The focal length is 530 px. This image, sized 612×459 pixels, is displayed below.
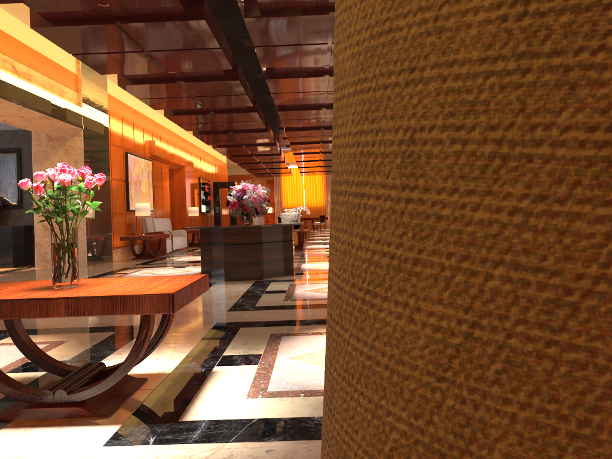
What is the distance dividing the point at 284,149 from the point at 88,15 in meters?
19.7

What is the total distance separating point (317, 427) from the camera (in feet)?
6.81

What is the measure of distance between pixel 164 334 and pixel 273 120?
15.9 metres

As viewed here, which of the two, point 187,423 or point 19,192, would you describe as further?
point 19,192

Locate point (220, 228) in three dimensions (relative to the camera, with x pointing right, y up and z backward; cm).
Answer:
(-112, -26, -699)

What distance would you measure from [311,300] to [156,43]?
431cm

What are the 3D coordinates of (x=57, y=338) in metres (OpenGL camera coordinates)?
(-1.83, -0.96, -3.90)

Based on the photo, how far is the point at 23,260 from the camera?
1118 centimetres

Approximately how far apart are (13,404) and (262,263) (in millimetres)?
4760

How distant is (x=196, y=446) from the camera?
1.95 m

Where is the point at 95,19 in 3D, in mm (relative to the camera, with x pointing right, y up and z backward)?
(-2590, 2323, -6512)

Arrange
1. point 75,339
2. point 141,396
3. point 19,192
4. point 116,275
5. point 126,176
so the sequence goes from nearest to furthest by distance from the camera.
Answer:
point 141,396
point 75,339
point 116,275
point 19,192
point 126,176

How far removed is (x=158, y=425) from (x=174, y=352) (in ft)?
4.02

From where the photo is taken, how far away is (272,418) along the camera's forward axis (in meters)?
2.19

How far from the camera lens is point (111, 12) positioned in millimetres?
6396

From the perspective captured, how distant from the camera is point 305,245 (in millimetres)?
15354

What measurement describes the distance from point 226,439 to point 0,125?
11.9 m

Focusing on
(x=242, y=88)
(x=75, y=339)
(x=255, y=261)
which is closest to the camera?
(x=75, y=339)

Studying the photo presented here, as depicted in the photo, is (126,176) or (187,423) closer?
(187,423)

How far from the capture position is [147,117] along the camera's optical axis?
15032 mm

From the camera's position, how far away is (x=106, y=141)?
11.7 metres

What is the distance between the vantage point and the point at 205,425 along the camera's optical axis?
2.14 metres

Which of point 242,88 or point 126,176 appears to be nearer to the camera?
point 242,88
